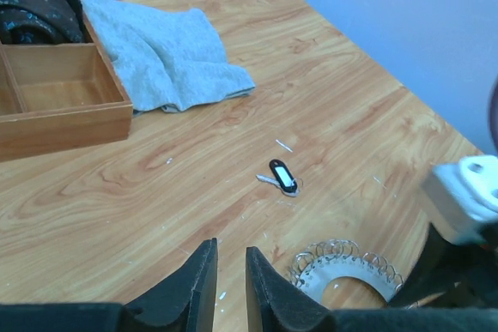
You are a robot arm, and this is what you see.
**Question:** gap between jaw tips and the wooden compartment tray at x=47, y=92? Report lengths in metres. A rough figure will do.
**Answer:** 0.30 m.

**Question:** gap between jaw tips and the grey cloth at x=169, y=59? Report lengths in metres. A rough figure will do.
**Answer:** 0.32 m.

